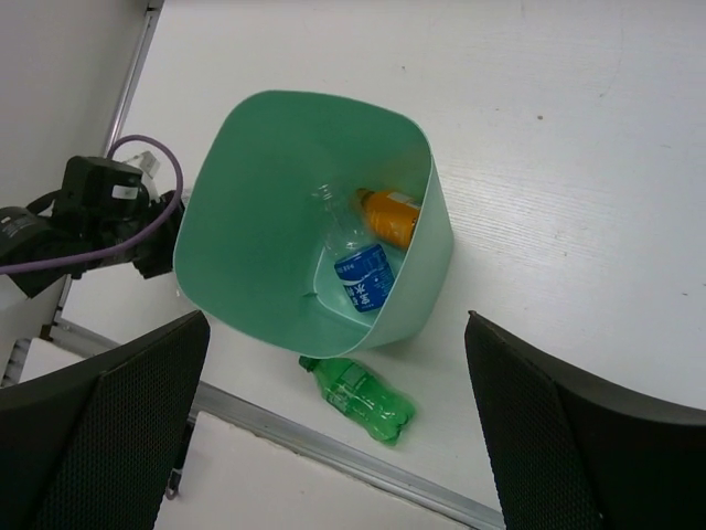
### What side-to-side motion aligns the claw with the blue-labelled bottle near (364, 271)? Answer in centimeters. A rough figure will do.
2 cm right.

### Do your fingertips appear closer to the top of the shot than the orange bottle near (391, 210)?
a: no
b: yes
a

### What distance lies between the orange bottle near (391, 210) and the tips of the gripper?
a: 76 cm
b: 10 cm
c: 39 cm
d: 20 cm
c

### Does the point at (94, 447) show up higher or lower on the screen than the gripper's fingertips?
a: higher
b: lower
b

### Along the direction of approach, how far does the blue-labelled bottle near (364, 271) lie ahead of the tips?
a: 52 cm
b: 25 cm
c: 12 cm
b

